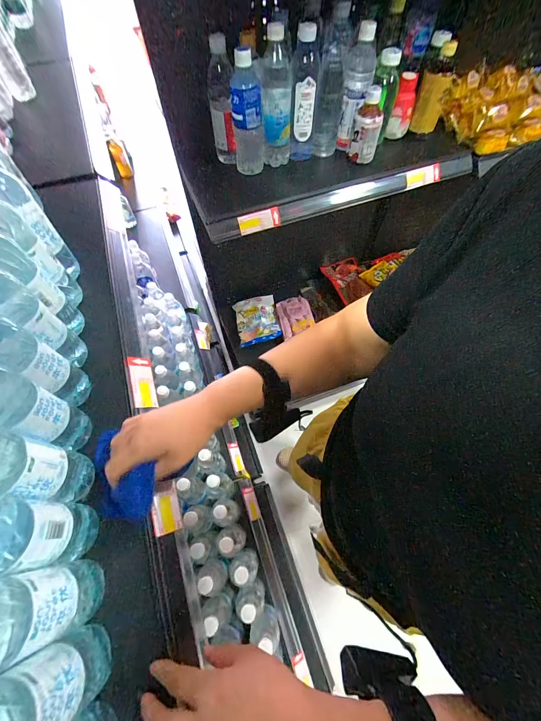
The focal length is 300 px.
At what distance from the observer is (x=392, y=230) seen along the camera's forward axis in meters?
1.120

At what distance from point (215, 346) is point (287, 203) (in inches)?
38.22

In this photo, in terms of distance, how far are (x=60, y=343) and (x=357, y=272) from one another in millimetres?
1097

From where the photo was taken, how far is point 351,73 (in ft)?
2.005

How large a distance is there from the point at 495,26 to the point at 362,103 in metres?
0.340

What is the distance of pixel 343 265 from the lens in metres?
1.242

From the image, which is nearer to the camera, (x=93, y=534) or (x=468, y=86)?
(x=93, y=534)

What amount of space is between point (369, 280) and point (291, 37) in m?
0.799

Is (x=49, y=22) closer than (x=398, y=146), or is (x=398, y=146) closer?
(x=398, y=146)

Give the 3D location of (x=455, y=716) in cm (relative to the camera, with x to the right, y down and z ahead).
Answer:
(15.3, 29.5, 24.7)

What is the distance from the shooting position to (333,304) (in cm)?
119.1

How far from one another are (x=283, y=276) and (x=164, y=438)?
0.979 metres

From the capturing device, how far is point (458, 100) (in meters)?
0.724

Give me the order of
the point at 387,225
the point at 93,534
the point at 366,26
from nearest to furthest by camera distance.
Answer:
the point at 93,534 → the point at 366,26 → the point at 387,225

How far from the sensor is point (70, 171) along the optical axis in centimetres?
102.1

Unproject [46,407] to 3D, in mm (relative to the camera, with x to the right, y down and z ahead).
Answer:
(-254, 53, 337)

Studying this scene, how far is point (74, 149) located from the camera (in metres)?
1.031

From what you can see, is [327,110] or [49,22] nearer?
[327,110]

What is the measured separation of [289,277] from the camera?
1.215 meters

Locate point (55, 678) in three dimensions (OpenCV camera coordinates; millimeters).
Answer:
(-172, 256, 239)

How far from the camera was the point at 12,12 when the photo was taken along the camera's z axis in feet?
3.637

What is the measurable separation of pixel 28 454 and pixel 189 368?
0.586m

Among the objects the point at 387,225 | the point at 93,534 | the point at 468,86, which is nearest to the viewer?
the point at 93,534
